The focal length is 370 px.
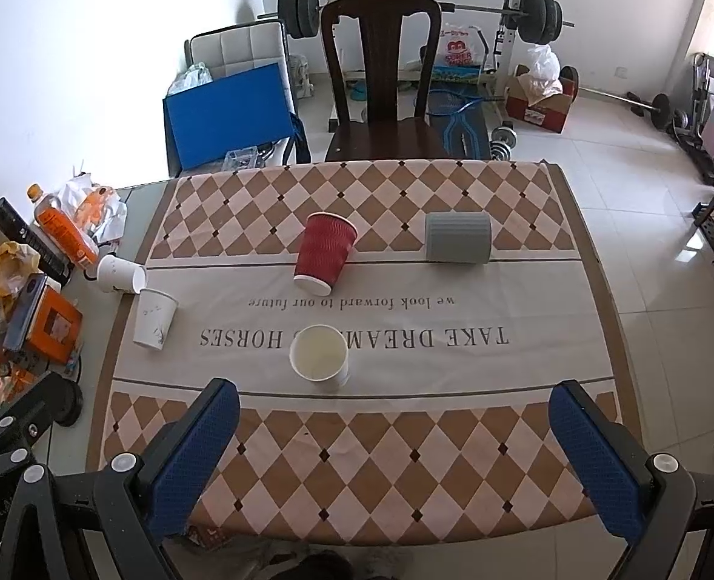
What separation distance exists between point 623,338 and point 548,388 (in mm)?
174

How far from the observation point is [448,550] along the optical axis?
898mm

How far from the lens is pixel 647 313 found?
1231 mm

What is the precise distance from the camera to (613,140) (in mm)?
1834

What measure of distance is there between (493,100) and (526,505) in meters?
2.209

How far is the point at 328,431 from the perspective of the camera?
482 mm

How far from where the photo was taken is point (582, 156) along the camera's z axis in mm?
1747

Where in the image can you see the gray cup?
[458,238]

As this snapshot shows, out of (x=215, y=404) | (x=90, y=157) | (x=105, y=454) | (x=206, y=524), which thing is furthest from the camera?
(x=90, y=157)

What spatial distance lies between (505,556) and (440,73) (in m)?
2.200

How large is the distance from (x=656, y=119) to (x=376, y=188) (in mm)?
2733

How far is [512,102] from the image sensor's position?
1.872m

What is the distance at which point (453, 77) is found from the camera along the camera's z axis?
5.805 feet

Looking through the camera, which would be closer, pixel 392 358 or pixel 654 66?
pixel 392 358

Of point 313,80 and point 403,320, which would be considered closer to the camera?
point 403,320

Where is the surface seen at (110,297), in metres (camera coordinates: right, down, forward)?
(-0.495, 0.021, 0.628)

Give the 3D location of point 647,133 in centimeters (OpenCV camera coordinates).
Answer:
(205.2, -111.4, 189.0)

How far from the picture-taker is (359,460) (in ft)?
1.505
